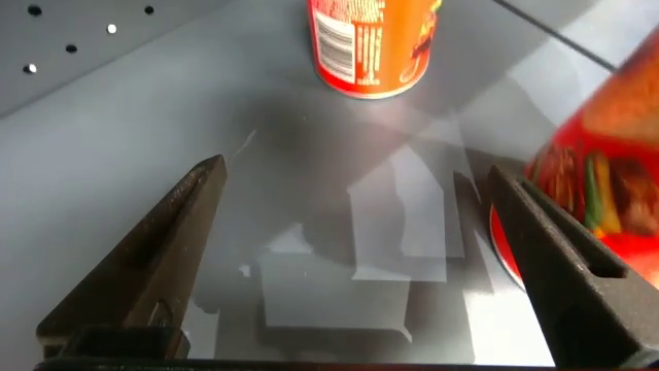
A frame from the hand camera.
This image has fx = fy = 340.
I want to know how far the barcode near (338, 41) is from the camera.
6.1 inches
Tell me if the spot at (599, 205) is beyond 7 inches from the camera. (yes/no)
No
The spot at (599, 205) from the barcode near (338, 41), distance?
4.7 inches
Determine whether the spot at (536, 46) is positioned at a distance of less than 5.4 inches from the camera. (yes/no)
No
